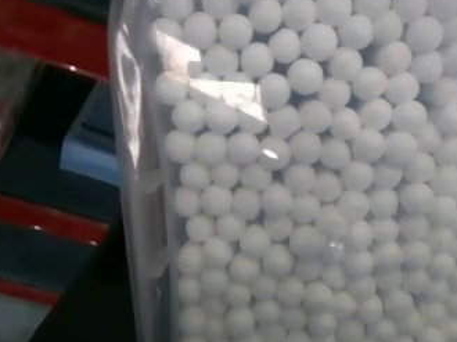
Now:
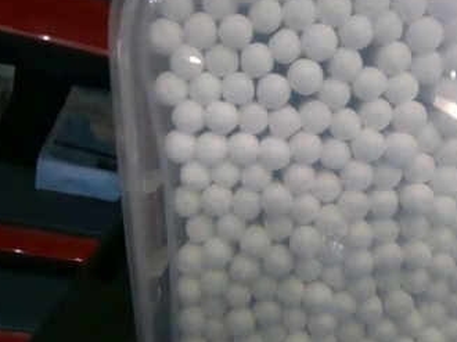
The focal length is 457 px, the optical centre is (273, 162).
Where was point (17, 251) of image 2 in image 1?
[37, 228]
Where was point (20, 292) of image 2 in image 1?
[43, 251]
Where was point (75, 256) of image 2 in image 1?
[90, 240]
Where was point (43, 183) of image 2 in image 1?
[67, 164]
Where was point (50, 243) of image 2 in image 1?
[69, 224]
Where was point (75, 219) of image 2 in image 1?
[95, 204]
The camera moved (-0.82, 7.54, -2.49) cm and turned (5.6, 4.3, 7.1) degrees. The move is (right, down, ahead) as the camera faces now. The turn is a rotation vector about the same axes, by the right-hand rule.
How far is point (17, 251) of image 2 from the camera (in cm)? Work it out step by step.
Same point in image 1: (37, 228)
Lens distortion: small
With the camera's turn undone = (37, 228) rotated by (-5.6, -4.3, -7.1) degrees = (-1, 311)
Parallax in y = 311 - 251 = 60 px
Pixels from centre = 311 - 162 = 149 px
Depth = (focal length · move down - pixels from centre · move ahead) / parallax = (457 · 7.54 - 149 · (-2.49)) / 60 = (3445.78 - (-371.01)) / 60 = 3816.79 / 60 = 63.6 cm
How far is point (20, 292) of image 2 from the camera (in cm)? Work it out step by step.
Same point in image 1: (43, 251)
Lens distortion: small
With the camera's turn undone = (43, 251) rotated by (-5.6, -4.3, -7.1) degrees = (8, 335)
Parallax in y = 335 - 292 = 43 px
Pixels from centre = 335 - 162 = 173 px
Depth = (focal length · move down - pixels from centre · move ahead) / parallax = (457 · 7.54 - 173 · (-2.49)) / 43 = (3445.78 - (-430.77)) / 43 = 3876.55 / 43 = 90.2 cm
